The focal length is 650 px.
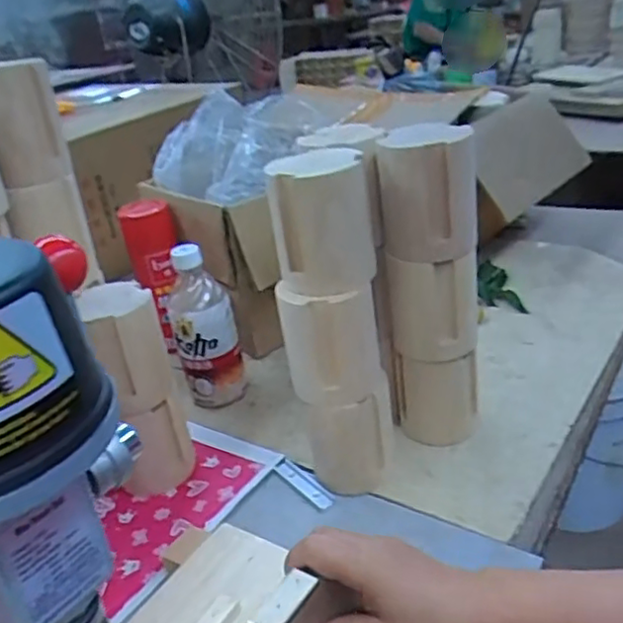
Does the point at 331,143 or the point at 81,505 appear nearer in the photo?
the point at 81,505

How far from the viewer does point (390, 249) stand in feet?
1.868

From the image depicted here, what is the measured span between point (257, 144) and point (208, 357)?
11.44 inches

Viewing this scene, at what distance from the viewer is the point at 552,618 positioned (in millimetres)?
361

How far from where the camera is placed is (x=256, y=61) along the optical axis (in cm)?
167.7

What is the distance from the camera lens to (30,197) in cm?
55.6

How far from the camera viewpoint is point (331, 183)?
48.9 centimetres

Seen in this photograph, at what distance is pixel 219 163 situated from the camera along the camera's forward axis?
2.963 feet

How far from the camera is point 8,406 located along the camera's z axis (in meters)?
0.201

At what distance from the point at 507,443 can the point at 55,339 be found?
51.4cm

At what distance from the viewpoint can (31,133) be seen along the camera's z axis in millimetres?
550

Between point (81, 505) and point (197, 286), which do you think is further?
point (197, 286)

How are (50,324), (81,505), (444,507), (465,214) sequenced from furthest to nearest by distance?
(444,507)
(465,214)
(81,505)
(50,324)

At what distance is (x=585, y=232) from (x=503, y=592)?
0.788 m

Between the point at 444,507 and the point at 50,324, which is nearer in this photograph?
the point at 50,324

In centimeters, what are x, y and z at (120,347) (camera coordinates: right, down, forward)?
(-16.4, 3.1, 55.6)

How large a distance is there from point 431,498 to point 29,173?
45.3 cm

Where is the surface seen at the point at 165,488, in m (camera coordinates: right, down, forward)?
(-0.143, 0.173, 0.637)

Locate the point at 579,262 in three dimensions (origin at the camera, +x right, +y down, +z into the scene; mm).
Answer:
(393, -72, 951)

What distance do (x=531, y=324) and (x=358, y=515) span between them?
0.374 m

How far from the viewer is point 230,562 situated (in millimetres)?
503

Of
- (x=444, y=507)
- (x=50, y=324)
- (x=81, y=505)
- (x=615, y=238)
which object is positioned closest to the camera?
(x=50, y=324)

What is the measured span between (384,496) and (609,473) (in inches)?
35.87
